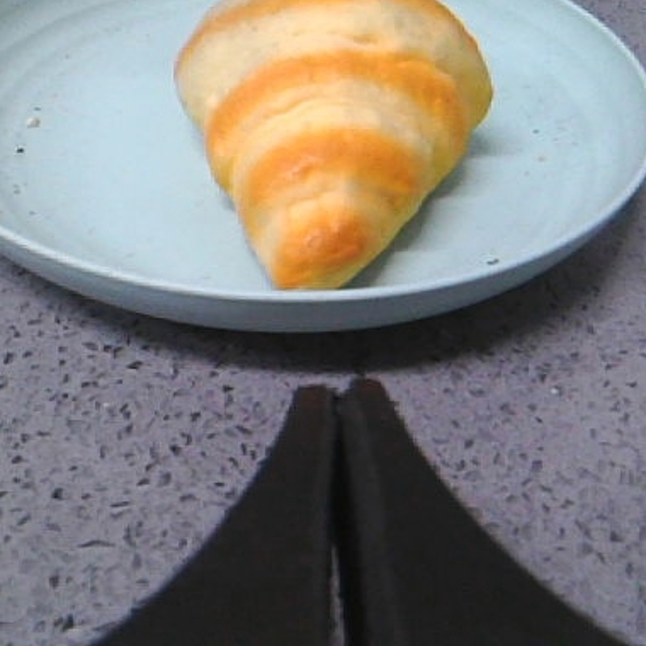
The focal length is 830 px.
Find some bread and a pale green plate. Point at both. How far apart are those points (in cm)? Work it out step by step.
Bread: at (332, 111), depth ≈ 19.2 cm
Pale green plate: at (53, 194), depth ≈ 21.4 cm
Offset across the image ≈ 7.4 cm
Depth offset = 21.4 − 19.2 = 2.2 cm
Distance = √(offset across the image² + depth offset²) = √(7.4² + 2.2²) = 7.7 cm
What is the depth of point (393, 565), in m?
0.071
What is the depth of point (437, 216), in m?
0.219
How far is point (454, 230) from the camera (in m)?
0.215
